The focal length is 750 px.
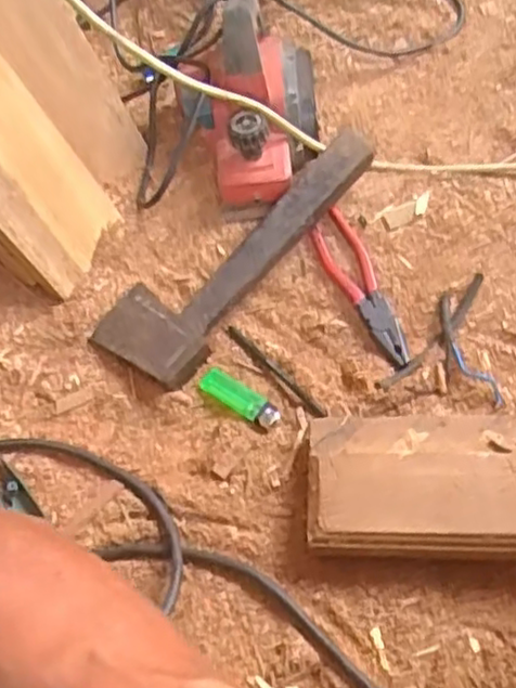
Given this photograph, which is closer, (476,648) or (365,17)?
(476,648)

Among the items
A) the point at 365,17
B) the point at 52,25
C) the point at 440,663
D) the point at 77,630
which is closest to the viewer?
the point at 77,630

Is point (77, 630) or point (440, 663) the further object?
point (440, 663)

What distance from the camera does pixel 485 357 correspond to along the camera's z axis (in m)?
0.71

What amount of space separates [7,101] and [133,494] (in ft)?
1.25

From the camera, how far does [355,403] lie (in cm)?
70.0

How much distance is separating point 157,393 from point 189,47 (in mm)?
445

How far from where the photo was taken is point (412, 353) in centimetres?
72.9

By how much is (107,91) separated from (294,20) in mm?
280

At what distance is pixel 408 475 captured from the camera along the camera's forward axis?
2.071ft

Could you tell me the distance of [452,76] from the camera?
891 mm

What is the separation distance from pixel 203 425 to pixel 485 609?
29.4 cm

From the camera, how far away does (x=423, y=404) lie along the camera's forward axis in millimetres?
699

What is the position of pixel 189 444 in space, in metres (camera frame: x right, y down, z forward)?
(-0.065, 0.095, 0.715)

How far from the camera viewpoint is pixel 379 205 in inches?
31.67

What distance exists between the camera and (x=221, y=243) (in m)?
0.81

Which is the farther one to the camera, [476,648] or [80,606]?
[476,648]

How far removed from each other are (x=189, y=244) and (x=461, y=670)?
1.582 feet

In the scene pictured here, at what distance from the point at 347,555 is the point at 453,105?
53.5 centimetres

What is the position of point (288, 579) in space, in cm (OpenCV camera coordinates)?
(2.7, 20.0, 64.7)

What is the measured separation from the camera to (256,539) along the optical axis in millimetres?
665

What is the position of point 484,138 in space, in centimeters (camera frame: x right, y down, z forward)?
(25.8, -23.5, 84.4)

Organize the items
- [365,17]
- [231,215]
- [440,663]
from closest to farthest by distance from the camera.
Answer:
[440,663] → [231,215] → [365,17]
